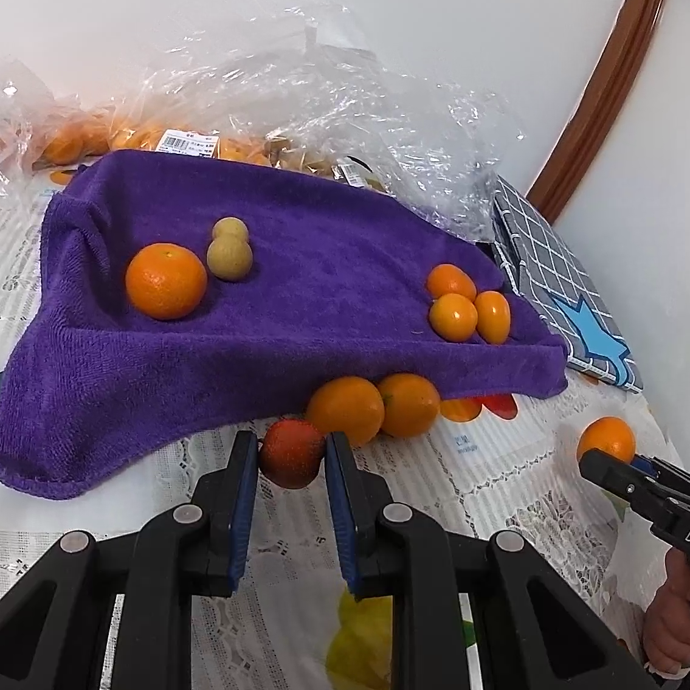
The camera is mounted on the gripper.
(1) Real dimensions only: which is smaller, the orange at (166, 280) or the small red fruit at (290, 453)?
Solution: small red fruit
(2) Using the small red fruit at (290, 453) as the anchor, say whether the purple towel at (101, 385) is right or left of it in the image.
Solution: left
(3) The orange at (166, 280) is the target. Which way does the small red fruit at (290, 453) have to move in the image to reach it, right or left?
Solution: left
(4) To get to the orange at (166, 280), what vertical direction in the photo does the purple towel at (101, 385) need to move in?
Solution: up
